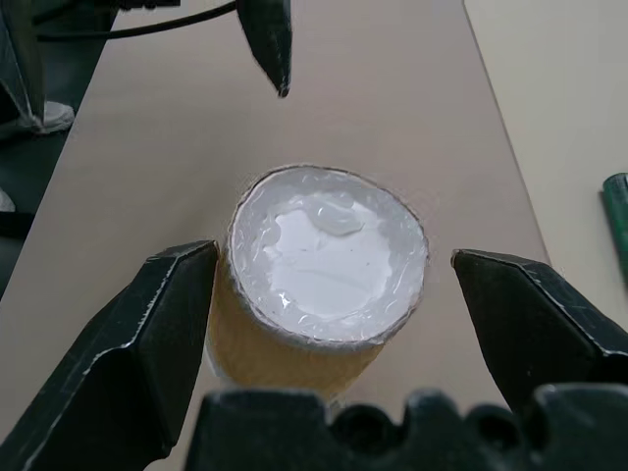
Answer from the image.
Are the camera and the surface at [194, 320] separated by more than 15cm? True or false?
False.

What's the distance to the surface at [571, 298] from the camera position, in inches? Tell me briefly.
In this image, the depth of the surface at [571, 298] is roughly 2.6in.

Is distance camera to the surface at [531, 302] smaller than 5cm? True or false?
False.

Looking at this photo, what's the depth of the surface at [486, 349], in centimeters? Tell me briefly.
From the lens, the surface at [486, 349] is about 9.0cm away.

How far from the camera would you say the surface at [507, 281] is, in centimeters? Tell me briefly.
From where the picture was taken, the surface at [507, 281] is about 8.0cm away.

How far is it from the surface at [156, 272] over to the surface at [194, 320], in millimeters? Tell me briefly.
The surface at [156, 272] and the surface at [194, 320] sit about 17mm from each other.

